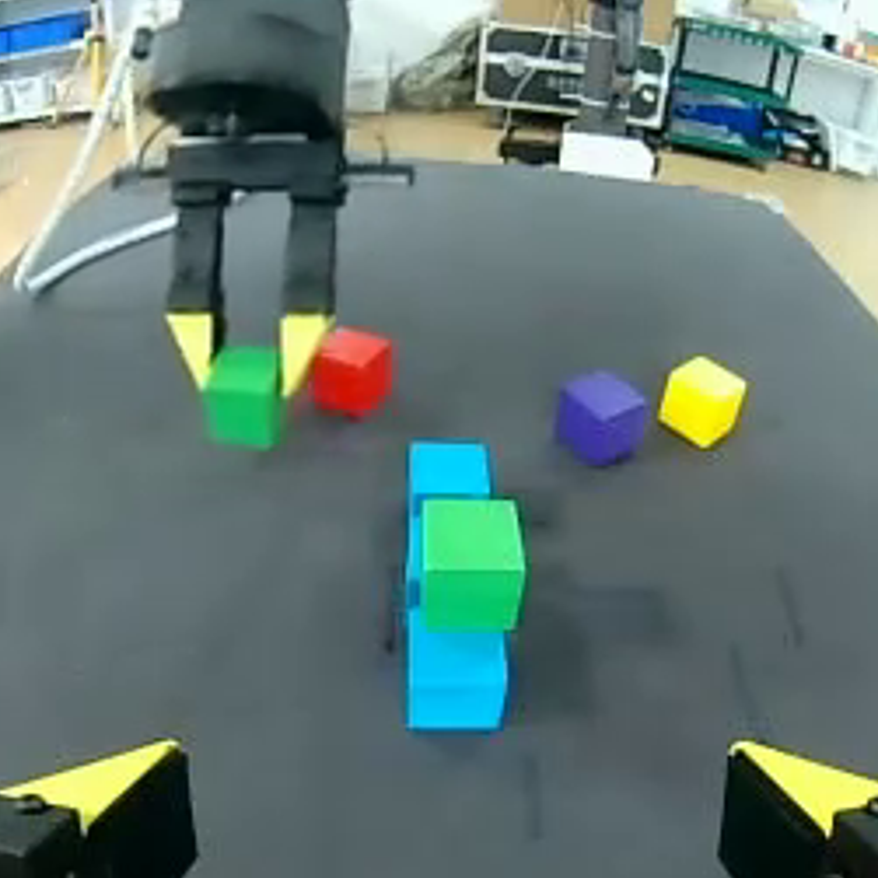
**Estimate depth: the red cube @ [348, 362].
a) 147.0 centimeters b) 71.0 centimeters c) 34.3 centimeters**
c

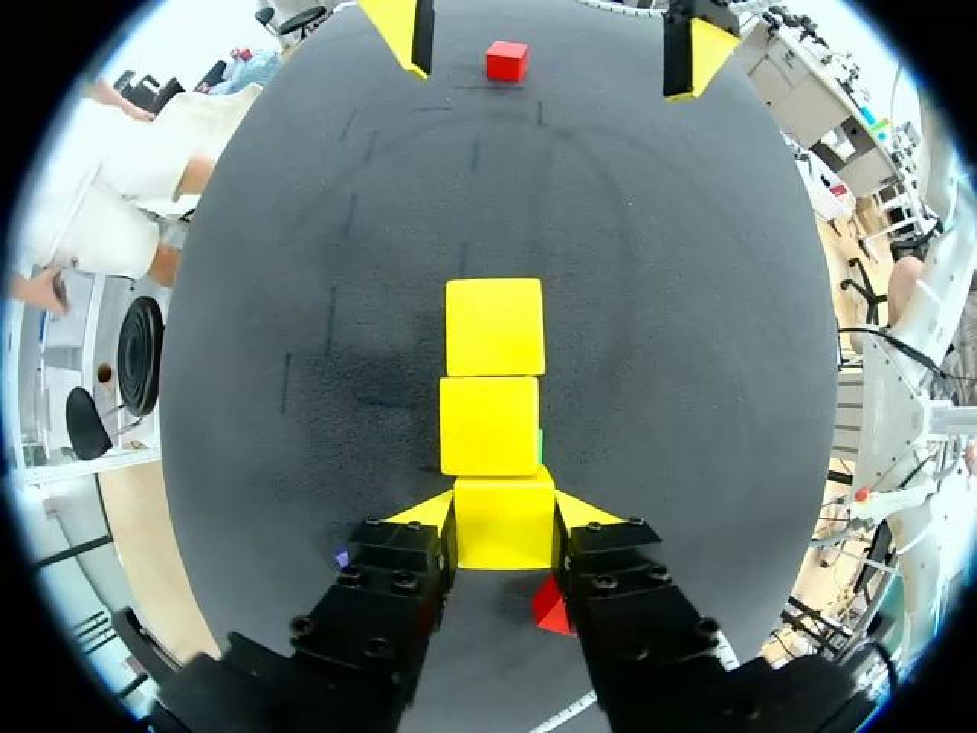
**Estimate depth: the yellow cube @ [493, 316].
a) 16.6 centimeters b) 9.9 centimeters**
b

